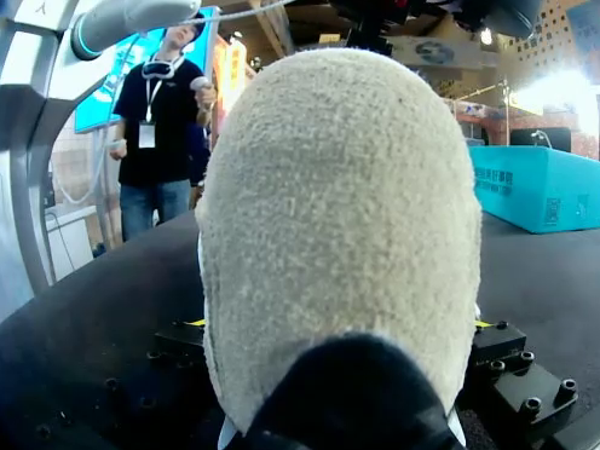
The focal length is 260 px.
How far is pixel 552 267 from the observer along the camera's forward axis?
6.74 inches

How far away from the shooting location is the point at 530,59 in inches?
113.79

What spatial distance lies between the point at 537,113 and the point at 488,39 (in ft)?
7.092

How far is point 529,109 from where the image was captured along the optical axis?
3.420 m

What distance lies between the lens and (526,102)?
341.4cm

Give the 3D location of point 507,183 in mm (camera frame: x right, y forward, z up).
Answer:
(368, 341, 75)

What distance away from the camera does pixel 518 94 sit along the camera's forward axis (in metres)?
3.519

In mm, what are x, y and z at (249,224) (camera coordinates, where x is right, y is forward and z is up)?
(-10, 49, 0)

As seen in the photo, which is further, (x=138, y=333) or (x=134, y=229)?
(x=134, y=229)

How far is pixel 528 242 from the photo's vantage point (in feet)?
0.812

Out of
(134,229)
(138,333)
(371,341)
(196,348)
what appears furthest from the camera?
(134,229)

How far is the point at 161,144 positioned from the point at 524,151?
125.8cm

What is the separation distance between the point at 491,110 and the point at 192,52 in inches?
233.03

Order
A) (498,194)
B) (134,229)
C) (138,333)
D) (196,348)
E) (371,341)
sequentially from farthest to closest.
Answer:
(134,229) > (498,194) > (138,333) > (196,348) > (371,341)

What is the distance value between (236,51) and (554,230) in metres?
5.353

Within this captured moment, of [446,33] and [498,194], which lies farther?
[446,33]

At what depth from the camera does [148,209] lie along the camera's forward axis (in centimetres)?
107.9

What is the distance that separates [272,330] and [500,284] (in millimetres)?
224

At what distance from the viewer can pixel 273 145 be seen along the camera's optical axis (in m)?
0.049

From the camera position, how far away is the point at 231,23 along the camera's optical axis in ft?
11.307

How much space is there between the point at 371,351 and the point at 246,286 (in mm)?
26

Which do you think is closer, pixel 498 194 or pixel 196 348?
pixel 196 348

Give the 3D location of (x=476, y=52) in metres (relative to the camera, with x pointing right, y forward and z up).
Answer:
(3.950, 3.879, 4.127)
